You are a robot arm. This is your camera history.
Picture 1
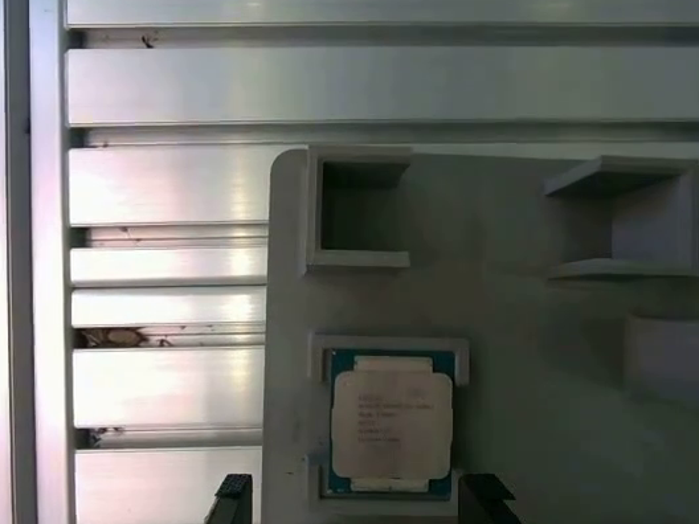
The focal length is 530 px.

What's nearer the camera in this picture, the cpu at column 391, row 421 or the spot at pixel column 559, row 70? The cpu at column 391, row 421.
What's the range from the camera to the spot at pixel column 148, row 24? 209 millimetres.
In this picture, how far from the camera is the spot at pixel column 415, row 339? 192 millimetres.
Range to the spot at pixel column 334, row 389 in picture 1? 185 millimetres.
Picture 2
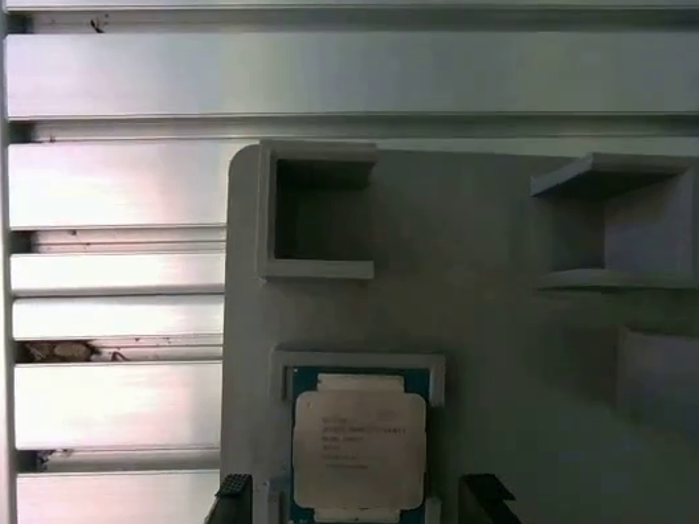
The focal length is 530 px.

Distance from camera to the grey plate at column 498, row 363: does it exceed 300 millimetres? No.
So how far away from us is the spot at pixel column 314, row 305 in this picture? 182 millimetres.
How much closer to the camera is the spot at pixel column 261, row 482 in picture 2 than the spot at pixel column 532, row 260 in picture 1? 30 millimetres.
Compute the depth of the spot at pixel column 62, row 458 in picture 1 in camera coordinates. 196 millimetres.
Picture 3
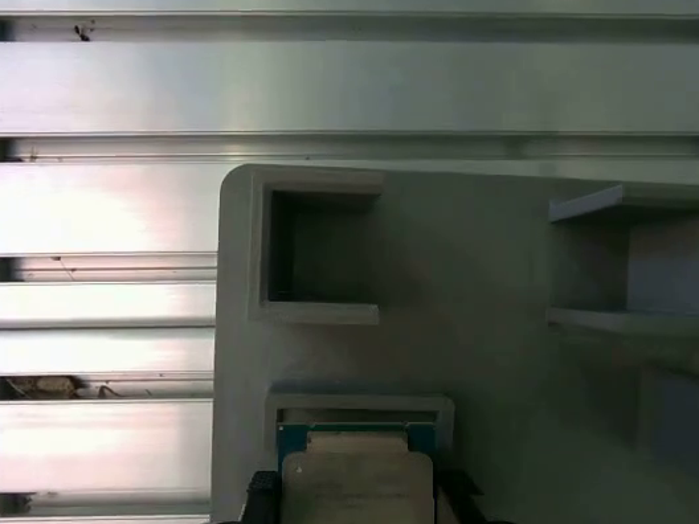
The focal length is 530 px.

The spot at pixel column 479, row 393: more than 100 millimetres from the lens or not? Yes.
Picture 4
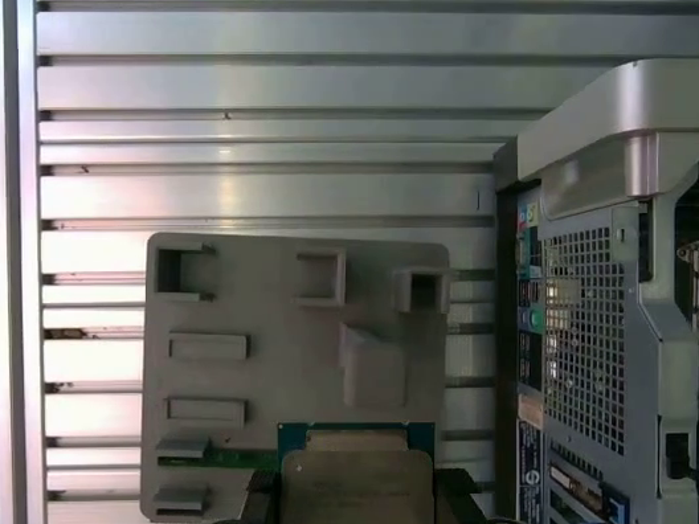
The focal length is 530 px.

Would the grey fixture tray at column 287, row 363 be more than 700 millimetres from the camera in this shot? No.
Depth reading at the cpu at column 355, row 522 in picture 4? 143 millimetres.
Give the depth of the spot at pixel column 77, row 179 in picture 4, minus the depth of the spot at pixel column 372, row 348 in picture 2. 190 millimetres.
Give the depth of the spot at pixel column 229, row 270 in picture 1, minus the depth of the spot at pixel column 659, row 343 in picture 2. 34 millimetres.
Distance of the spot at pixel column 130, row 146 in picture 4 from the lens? 377 millimetres.
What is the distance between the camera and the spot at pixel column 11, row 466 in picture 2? 179 millimetres.
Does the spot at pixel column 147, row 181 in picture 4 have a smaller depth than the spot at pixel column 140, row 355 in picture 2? No.
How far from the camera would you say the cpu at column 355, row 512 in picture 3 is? 144 millimetres.
